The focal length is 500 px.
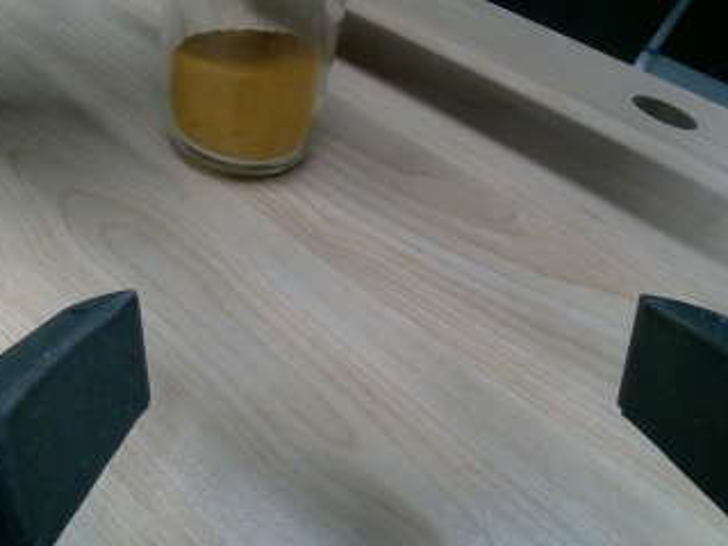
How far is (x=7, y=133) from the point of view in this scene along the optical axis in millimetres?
249

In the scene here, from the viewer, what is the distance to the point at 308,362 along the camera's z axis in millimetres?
195

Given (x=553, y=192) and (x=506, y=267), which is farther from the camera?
(x=553, y=192)

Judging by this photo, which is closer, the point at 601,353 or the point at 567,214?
the point at 601,353

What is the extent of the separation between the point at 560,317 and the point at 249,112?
18.6 cm

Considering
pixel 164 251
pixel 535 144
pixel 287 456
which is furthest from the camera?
pixel 535 144

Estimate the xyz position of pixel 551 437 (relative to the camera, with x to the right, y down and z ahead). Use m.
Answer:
(0.074, 0.065, 0.199)

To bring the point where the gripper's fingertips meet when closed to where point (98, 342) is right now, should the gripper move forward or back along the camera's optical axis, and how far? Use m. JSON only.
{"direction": "back", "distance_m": 0.038}

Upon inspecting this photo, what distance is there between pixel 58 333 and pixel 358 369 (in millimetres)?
139

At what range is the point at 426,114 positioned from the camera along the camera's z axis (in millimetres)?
370

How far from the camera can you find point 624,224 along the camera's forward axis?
325mm

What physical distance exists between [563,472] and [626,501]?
24 millimetres

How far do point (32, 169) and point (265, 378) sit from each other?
16.3cm

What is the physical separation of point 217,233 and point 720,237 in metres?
0.326

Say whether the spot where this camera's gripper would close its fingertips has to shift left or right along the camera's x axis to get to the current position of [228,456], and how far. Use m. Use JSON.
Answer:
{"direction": "left", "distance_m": 0.048}

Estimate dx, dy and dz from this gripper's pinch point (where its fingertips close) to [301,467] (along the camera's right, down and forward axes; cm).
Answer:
(-2.4, 5.9, 5.2)

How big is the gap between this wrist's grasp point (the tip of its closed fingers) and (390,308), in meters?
0.114

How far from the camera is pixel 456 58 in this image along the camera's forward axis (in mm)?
466

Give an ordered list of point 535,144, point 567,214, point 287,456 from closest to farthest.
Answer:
point 287,456 → point 567,214 → point 535,144

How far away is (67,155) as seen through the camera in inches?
9.71

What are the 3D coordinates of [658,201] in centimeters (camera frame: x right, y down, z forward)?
(20.6, -5.0, 35.7)

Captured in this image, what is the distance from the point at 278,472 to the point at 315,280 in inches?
3.55

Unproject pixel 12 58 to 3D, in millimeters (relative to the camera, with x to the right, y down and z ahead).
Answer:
(-223, -136, 300)

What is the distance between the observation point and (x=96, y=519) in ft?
0.455

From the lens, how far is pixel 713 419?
0.245 feet

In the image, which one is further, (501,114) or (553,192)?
(501,114)

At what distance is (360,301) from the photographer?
22.5 cm
